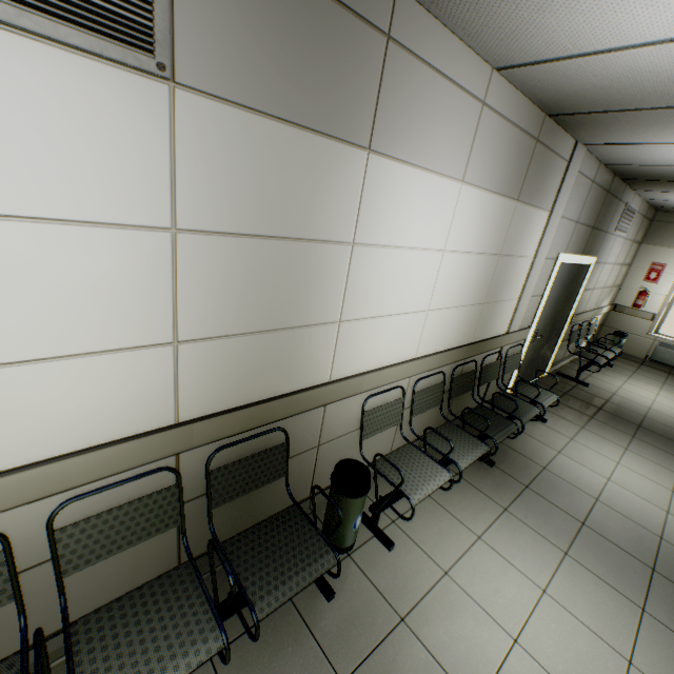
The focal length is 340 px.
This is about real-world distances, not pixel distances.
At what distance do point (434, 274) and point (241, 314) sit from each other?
1654mm

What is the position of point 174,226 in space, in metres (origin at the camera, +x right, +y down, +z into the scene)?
(-0.66, -0.44, 1.36)

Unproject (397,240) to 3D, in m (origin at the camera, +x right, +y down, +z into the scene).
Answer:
(0.41, -0.65, 2.26)

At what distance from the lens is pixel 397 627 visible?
205 cm

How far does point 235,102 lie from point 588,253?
584 centimetres

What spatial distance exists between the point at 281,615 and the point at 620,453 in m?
4.49

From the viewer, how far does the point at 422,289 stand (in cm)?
267

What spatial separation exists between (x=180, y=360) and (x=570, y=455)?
4466mm

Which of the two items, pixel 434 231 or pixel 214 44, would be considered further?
pixel 434 231

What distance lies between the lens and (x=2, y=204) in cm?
103

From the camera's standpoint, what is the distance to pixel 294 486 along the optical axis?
2543mm

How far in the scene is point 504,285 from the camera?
12.1ft

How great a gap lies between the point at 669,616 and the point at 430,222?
128 inches

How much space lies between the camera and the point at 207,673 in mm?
1722

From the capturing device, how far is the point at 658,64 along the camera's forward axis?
185 centimetres

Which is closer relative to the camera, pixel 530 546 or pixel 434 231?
pixel 434 231

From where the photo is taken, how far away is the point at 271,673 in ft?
5.77

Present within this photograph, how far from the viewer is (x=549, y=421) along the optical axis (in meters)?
4.69

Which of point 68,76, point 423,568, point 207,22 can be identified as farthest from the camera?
point 423,568

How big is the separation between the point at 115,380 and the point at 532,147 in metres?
3.57

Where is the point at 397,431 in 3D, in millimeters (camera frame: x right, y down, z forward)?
(595, 925, 3309)

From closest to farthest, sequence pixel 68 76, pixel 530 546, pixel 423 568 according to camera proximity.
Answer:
1. pixel 68 76
2. pixel 423 568
3. pixel 530 546

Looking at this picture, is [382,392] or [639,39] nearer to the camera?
[639,39]
